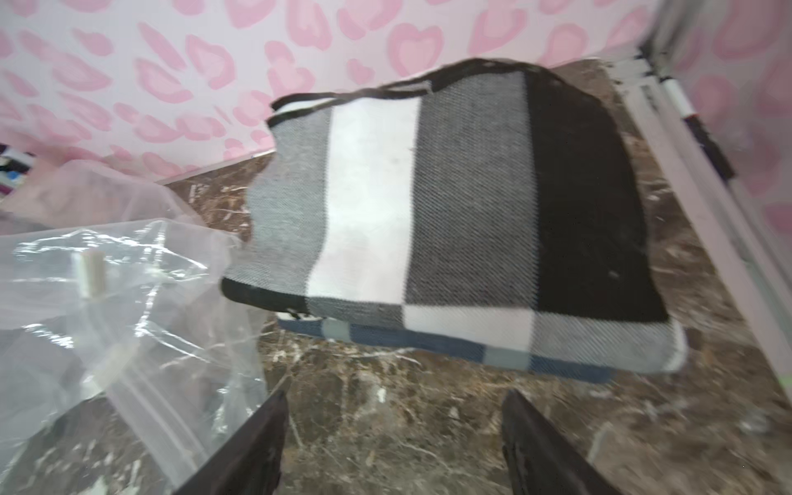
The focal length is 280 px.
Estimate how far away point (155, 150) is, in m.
0.490
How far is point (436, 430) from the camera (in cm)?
24.2
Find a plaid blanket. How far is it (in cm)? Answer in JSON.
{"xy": [444, 203], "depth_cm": 19.4}
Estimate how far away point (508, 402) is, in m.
0.087
